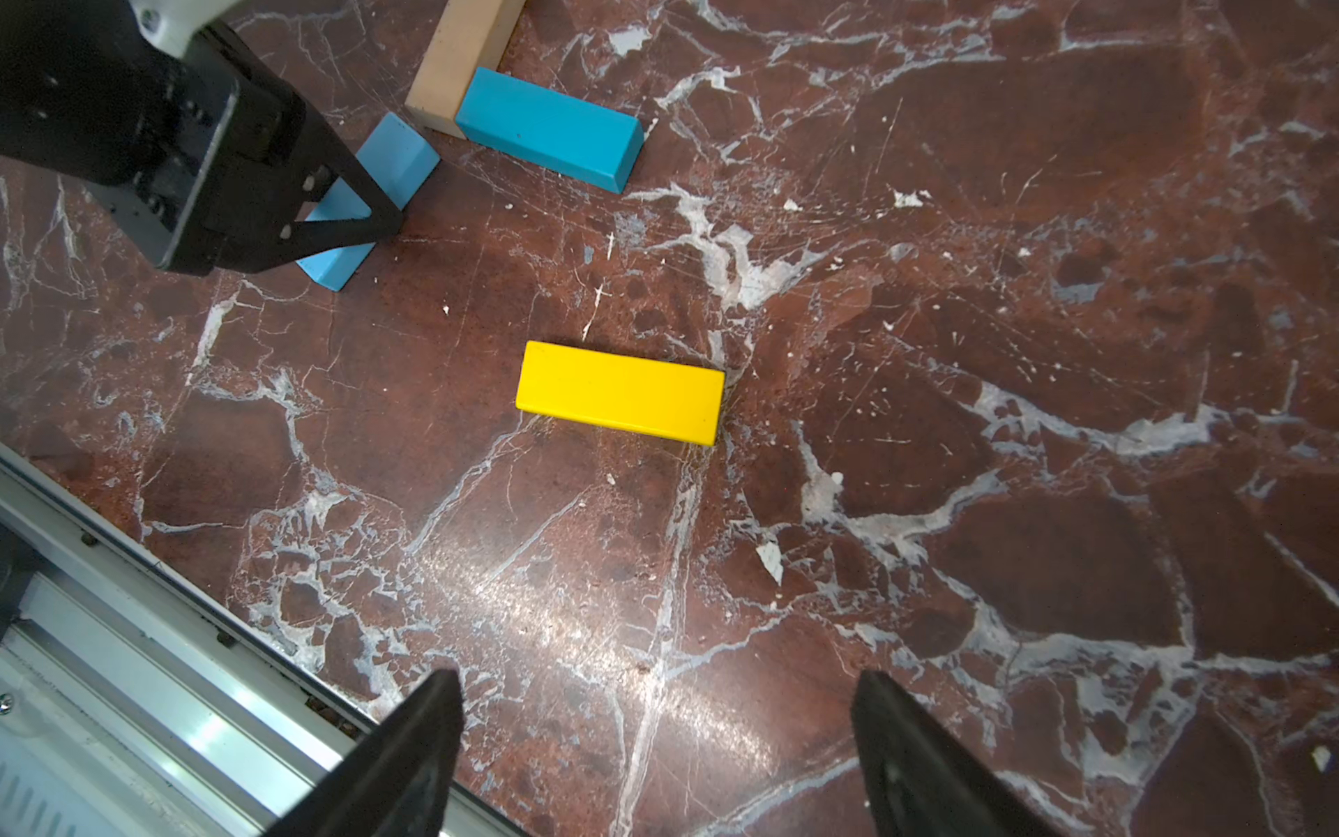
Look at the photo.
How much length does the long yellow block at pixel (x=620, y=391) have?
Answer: about 3.6 in
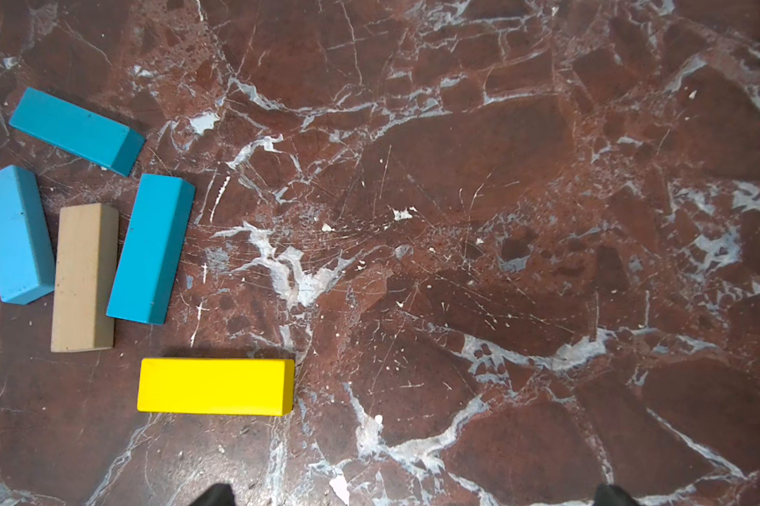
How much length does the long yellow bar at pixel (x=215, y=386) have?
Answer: about 3.8 in
